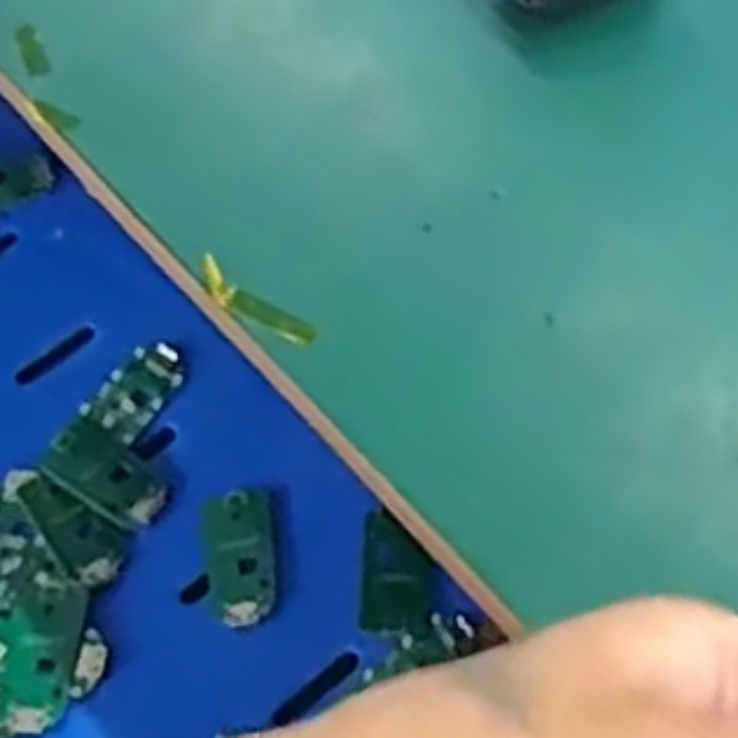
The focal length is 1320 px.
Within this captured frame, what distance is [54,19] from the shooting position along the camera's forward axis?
501mm

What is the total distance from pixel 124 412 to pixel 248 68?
24.0cm

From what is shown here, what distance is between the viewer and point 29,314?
714 mm

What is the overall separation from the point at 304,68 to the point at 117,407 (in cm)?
24.9

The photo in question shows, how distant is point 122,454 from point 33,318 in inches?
3.76

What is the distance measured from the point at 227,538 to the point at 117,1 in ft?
0.86

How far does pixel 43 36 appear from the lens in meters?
0.50

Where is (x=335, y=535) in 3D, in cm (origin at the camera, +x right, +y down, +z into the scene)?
(-1.4, 7.6, 63.6)

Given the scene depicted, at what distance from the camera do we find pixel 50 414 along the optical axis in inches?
27.24

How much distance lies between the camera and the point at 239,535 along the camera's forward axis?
648 millimetres

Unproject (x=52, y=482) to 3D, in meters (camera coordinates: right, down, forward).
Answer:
(-0.147, 0.051, 0.667)

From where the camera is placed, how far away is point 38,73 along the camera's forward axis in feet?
1.61

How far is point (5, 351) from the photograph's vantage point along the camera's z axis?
2.315 ft

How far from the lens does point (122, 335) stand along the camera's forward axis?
711mm

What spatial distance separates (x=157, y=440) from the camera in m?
0.67

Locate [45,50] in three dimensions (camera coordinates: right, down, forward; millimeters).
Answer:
(-117, -118, 495)

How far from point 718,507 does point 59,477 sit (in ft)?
1.19

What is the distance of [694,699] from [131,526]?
0.43m
